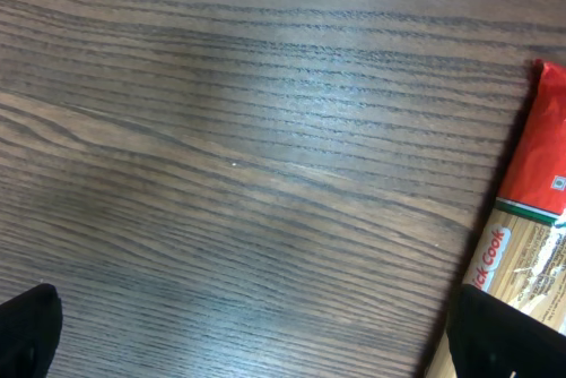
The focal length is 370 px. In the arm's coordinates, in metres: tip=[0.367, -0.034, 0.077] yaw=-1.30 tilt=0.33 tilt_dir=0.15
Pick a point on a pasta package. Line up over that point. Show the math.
Pasta package: at (539, 263)
Spot straight below the gripper: (240, 221)
Gap right in the image ≈ 0.137 m
Gap up in the image ≈ -0.013 m
Image right, in the arm's axes = (cos(yaw), sin(yaw)) = (cos(-1.30), sin(-1.30)) = (0.267, -0.964)
Image up, in the arm's axes = (-sin(yaw), cos(yaw)) = (0.964, 0.267)
Move = gap right × image right + gap up × image up = 0.137 × (0.267, -0.964) + (-0.013) × (0.964, 0.267) = (0.024, -0.136) m
Target = tip + move = (0.367, -0.034) + (0.024, -0.136) = (0.391, -0.170) m
Length of the move = √(0.024² + (-0.136)²) = 0.138 m
Lined up already (within 0.02 m)? 0.138 ≥ 0.02, so no
